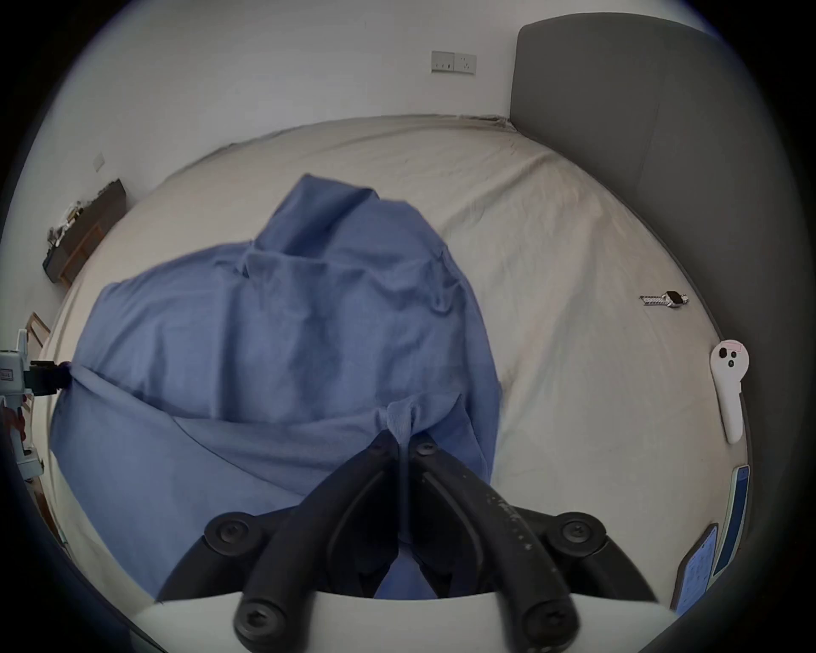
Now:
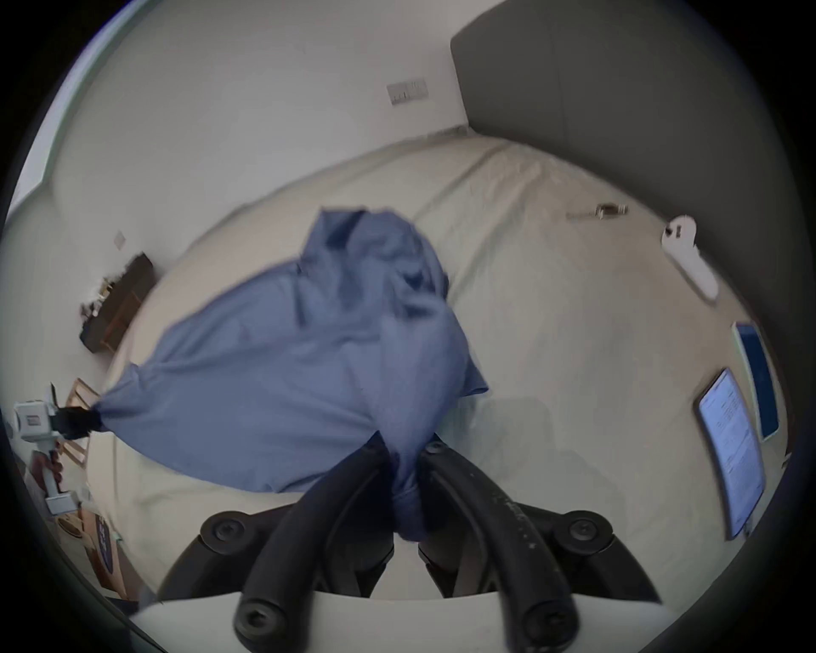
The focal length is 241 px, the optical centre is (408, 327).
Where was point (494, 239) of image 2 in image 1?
[563, 314]
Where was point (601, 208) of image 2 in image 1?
[668, 293]
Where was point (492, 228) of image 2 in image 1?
[560, 291]
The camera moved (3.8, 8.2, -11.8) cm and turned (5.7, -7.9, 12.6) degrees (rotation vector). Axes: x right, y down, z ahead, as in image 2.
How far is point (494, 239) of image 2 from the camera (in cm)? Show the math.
Same point in image 1: (563, 314)
Lens distortion: too large to triangulate
Depth by eye: about 26.7 cm
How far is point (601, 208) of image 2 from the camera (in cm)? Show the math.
Same point in image 1: (668, 293)
Lens distortion: too large to triangulate
Depth by eye: about 26.2 cm
